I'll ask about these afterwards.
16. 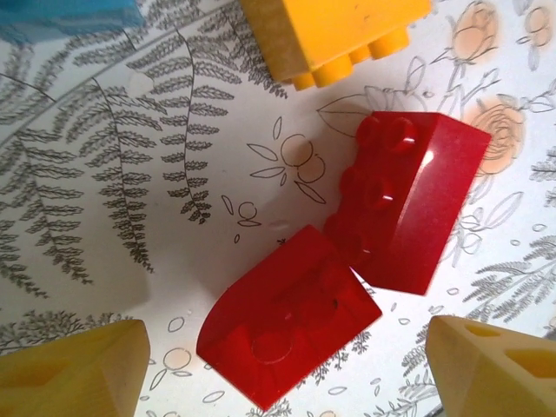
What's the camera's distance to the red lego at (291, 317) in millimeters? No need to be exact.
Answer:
97
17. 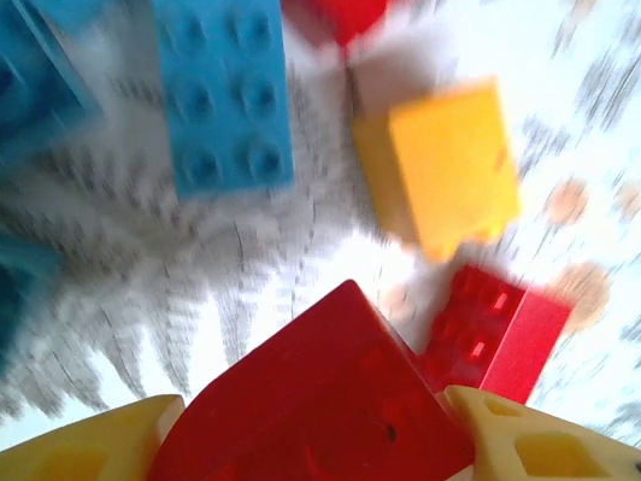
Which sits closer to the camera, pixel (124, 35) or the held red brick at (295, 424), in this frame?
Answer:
held red brick at (295, 424)
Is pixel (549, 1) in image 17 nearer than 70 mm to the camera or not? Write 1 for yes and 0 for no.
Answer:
0
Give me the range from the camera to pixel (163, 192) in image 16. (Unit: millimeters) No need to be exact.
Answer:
100
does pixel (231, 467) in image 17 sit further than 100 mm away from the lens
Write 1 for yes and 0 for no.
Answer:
0
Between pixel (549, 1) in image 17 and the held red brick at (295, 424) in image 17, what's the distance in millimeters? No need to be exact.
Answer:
158
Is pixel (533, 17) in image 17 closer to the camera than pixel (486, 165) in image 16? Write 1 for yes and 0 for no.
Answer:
0
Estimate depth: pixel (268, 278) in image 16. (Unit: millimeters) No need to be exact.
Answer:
103
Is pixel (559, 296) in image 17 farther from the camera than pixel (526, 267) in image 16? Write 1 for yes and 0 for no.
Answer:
1
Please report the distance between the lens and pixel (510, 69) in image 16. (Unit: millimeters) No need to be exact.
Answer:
120
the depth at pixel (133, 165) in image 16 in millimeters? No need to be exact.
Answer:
96
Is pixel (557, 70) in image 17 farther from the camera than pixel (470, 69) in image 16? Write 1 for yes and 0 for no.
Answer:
1
